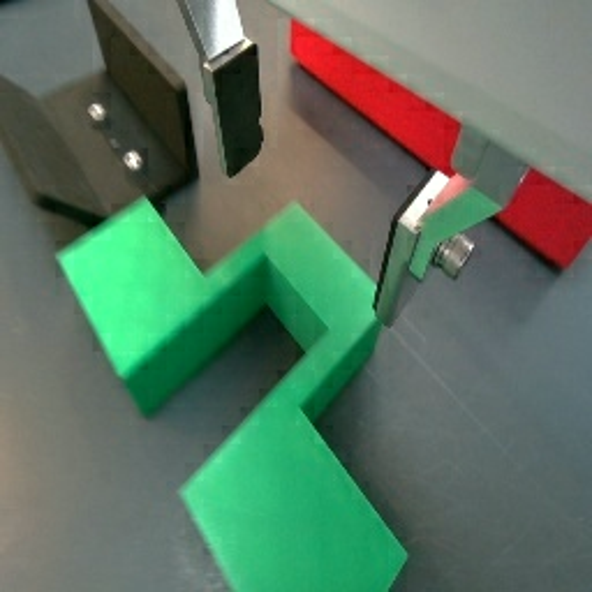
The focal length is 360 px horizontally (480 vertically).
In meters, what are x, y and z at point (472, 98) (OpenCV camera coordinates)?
(0.029, -0.023, 0.056)

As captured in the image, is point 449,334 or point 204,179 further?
point 204,179

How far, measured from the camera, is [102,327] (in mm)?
145

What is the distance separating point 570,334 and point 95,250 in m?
0.238

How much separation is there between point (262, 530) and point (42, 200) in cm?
15.2

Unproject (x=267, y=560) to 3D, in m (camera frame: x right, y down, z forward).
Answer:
(-0.007, 0.061, 0.110)

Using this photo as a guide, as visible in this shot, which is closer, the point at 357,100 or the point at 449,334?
the point at 449,334

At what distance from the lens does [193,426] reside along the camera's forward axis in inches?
6.24

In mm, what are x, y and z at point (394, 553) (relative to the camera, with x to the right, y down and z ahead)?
(33, 61, 112)

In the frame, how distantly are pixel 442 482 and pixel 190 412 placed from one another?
0.364ft

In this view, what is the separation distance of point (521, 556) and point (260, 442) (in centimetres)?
10.8

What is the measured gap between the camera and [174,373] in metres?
0.159

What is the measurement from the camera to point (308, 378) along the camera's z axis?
13.8cm

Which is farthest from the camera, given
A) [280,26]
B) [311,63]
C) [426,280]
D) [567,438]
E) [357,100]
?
[280,26]

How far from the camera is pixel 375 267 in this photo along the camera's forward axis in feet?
0.665

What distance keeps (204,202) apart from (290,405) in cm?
12.7

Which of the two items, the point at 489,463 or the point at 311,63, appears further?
the point at 311,63

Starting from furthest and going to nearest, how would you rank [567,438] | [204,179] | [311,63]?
1. [311,63]
2. [204,179]
3. [567,438]

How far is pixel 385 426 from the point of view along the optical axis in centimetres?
16.1

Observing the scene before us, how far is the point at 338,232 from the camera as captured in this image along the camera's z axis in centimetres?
21.4

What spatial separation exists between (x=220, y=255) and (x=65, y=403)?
0.302 ft

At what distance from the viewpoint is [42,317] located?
0.181m

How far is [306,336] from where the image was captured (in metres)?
0.169
